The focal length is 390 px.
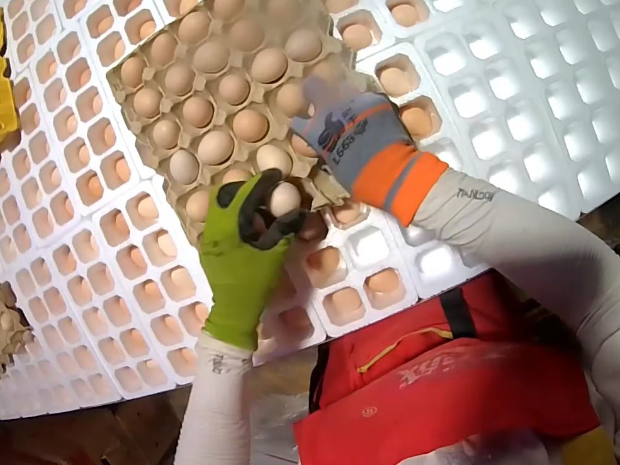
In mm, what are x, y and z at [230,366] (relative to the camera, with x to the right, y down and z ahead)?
(-72, 126, 342)

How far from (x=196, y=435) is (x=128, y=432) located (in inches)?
49.03

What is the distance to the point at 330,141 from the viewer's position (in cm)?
32.6

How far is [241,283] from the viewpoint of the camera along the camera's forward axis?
34.3 cm

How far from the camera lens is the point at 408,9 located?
0.440 meters

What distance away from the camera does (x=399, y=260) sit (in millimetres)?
458

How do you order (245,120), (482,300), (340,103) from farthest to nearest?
(482,300) > (245,120) > (340,103)

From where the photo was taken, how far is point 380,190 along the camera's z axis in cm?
32.0

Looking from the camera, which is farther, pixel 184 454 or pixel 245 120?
pixel 245 120

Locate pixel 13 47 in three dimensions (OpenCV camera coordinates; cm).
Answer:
(-52.4, -33.1, 48.0)

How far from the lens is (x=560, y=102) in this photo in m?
0.450

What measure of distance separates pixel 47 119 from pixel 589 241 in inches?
28.12

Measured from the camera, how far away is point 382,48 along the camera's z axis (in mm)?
418

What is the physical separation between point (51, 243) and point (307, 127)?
1.538 feet

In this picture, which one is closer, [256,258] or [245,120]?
[256,258]

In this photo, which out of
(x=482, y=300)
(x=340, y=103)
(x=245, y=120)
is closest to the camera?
(x=340, y=103)

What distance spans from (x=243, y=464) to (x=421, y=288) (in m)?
0.293

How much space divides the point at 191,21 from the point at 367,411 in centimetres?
45.5

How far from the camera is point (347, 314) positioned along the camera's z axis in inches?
20.95

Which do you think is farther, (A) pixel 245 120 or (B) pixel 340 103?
(A) pixel 245 120

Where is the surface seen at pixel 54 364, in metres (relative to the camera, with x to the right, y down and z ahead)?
(-0.475, 0.262, 0.586)

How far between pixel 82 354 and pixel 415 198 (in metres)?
0.606

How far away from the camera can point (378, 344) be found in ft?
1.513
